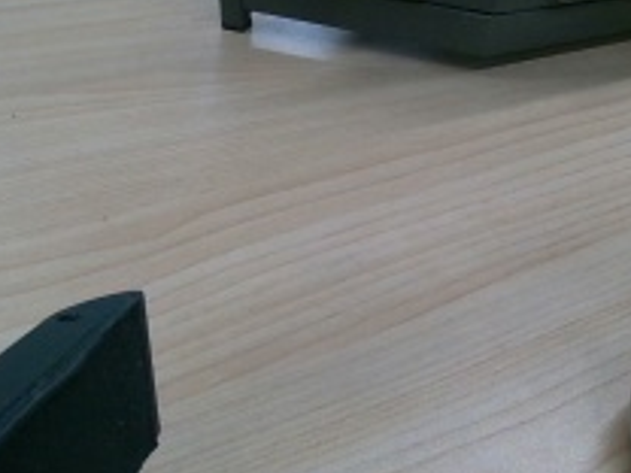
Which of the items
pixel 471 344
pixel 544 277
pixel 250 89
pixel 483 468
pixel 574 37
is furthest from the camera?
pixel 574 37

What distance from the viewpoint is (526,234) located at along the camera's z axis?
23.5cm

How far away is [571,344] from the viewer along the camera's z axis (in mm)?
193

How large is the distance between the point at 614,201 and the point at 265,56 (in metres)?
0.189

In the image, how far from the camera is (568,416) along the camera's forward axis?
172mm

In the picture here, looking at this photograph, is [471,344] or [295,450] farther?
[471,344]

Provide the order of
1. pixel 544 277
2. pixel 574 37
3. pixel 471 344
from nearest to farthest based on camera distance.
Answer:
pixel 471 344 < pixel 544 277 < pixel 574 37

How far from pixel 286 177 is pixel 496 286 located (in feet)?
0.310

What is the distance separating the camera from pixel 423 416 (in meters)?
0.173

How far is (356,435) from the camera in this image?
16.9 cm

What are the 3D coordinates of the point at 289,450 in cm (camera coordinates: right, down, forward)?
(-0.6, 5.5, 16.6)

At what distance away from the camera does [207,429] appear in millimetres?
172

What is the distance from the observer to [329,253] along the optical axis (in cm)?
22.7

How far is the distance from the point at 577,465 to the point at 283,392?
0.263 ft

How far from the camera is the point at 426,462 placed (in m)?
0.162

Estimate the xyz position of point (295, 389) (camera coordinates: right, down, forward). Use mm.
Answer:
(-5, 42, 181)

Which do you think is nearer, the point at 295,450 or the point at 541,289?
the point at 295,450

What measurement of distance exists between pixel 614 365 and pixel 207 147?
0.178 meters

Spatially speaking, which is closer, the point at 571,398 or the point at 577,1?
the point at 571,398

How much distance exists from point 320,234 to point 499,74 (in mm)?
161

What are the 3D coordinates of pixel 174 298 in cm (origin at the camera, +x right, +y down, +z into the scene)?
(-4.3, 2.0, 20.9)

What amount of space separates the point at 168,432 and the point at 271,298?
0.055m

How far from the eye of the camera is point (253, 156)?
274 millimetres
